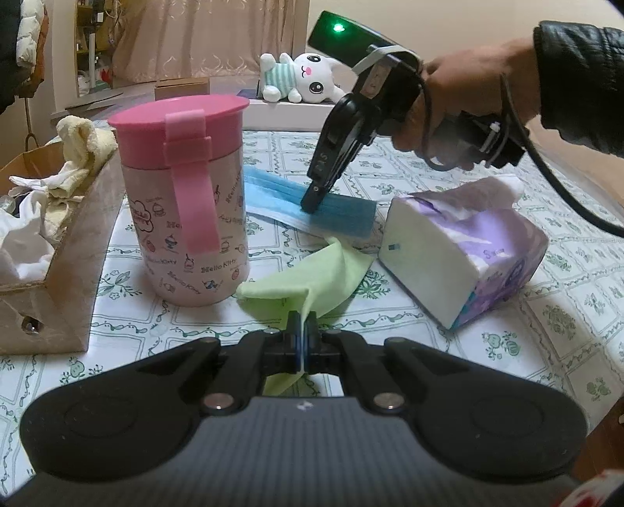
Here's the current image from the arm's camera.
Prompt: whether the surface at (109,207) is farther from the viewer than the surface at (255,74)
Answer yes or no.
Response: No.

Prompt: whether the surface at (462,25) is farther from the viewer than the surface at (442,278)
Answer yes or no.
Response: Yes.

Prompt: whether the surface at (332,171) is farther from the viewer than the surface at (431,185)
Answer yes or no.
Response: No.

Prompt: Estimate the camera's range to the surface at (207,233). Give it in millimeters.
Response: 151 mm.

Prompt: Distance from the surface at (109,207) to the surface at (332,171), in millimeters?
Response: 222 mm.

